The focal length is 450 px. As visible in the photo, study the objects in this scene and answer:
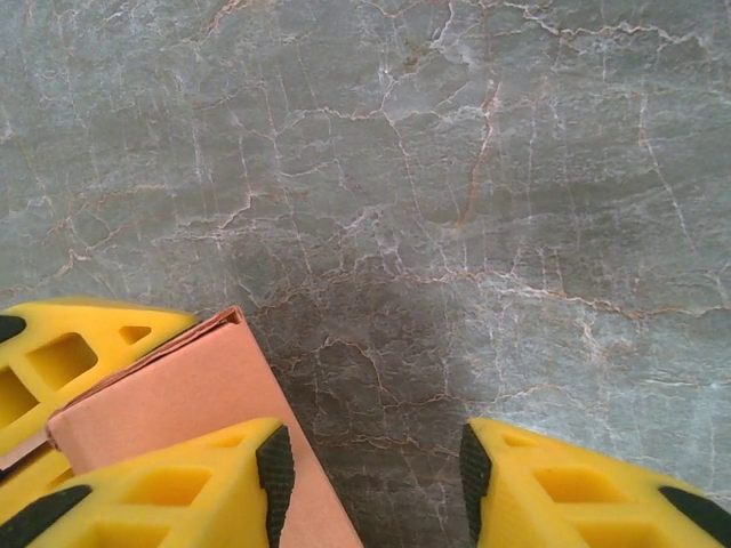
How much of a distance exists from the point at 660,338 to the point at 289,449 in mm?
100

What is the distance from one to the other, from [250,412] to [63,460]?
1.53 inches

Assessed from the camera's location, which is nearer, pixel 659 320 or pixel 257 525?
pixel 257 525

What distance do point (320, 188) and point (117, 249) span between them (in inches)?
4.13

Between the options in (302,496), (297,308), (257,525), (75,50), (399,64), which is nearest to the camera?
(257,525)

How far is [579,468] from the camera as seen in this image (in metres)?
0.070

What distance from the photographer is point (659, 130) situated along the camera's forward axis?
111 millimetres

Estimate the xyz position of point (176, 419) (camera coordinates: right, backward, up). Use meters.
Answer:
(-0.040, -0.093, -0.031)

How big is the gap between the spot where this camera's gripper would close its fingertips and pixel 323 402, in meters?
0.075

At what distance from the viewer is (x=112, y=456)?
0.295 ft

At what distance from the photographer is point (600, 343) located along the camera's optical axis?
0.125 meters

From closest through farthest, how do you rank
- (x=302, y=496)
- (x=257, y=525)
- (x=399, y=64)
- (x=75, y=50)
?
(x=257, y=525)
(x=302, y=496)
(x=399, y=64)
(x=75, y=50)

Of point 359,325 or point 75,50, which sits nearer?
point 359,325

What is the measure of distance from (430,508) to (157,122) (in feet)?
0.578

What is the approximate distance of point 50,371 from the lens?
9.8 cm

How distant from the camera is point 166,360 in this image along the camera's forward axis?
0.303 feet

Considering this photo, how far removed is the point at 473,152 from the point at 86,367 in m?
0.117

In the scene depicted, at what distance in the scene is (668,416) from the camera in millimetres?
121

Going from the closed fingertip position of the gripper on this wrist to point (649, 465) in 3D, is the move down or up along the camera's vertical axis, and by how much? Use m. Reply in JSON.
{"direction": "down", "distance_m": 0.020}

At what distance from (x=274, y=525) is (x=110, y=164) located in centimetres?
16.5

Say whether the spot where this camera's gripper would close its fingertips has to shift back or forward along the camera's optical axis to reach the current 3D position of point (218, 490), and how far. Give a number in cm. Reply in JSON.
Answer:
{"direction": "back", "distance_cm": 3.0}

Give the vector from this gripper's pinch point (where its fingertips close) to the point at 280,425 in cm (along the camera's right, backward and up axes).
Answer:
(-1.8, 0.4, 0.4)

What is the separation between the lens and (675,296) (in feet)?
0.381

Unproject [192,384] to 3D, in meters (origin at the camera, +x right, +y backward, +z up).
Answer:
(-0.037, -0.093, -0.024)

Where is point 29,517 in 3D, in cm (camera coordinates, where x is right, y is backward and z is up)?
(-4.4, -5.7, -3.2)

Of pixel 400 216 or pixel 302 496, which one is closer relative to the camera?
pixel 302 496

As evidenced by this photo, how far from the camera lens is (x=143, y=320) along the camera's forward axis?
0.108 metres
